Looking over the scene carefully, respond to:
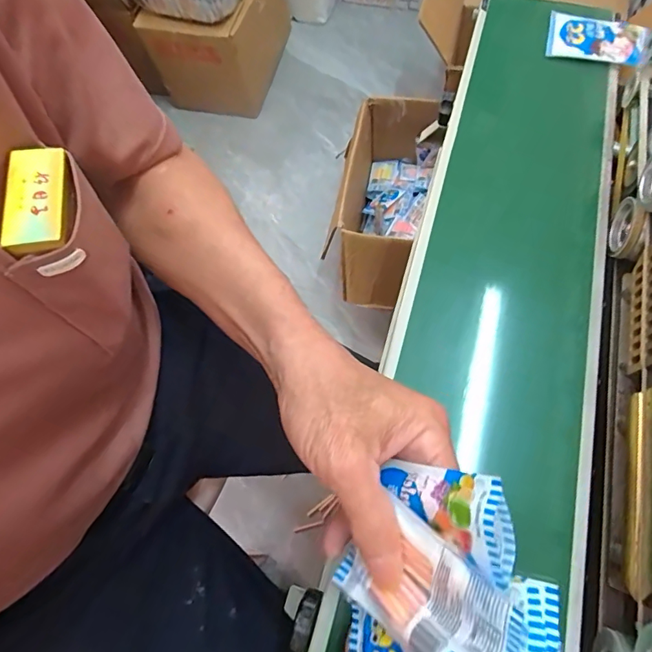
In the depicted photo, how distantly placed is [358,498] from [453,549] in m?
0.048

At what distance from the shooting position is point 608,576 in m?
0.291

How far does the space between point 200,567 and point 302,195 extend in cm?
96.7

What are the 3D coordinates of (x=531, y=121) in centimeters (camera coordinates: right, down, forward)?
(24.6, -24.4, 50.0)

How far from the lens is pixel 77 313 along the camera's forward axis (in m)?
0.248

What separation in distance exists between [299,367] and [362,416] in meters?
0.044

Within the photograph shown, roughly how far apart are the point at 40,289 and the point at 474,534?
227mm

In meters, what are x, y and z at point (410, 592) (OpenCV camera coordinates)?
(0.043, 0.130, 0.235)

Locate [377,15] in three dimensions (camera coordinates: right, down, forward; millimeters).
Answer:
(179, -1076, 1453)

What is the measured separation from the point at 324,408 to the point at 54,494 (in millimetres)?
182

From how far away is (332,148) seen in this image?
48.49 inches

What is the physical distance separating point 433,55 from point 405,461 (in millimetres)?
1277

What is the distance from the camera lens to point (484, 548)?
204mm

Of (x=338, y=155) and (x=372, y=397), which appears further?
(x=338, y=155)

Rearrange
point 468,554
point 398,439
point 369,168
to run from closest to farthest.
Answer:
1. point 468,554
2. point 398,439
3. point 369,168

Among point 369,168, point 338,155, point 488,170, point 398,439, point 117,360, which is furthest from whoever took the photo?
point 338,155

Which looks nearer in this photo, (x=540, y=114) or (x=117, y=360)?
(x=117, y=360)

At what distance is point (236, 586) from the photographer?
0.468 m

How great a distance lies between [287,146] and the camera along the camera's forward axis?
1.261 m

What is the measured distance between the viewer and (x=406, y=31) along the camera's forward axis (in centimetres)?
140.7

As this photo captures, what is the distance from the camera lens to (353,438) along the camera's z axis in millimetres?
231

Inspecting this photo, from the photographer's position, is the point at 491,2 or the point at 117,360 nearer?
the point at 117,360

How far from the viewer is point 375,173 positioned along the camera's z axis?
1.109 metres
